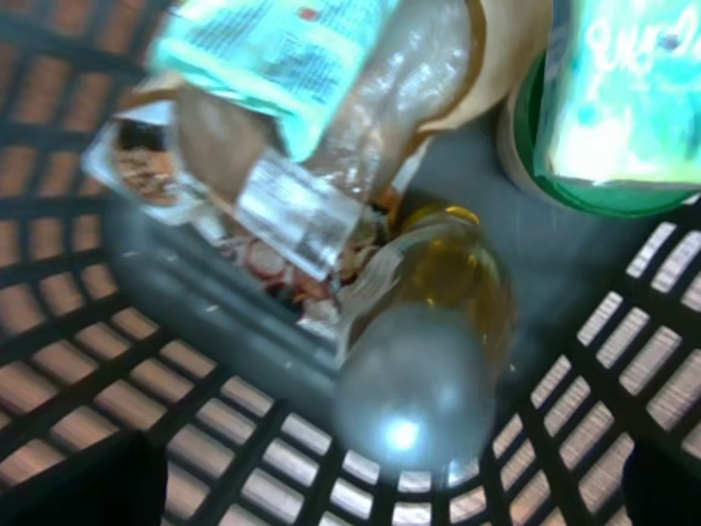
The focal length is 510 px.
- Do you know how far the fingertips are from the mint-green packet at (271,53) (inches)?
- 5.7 inches
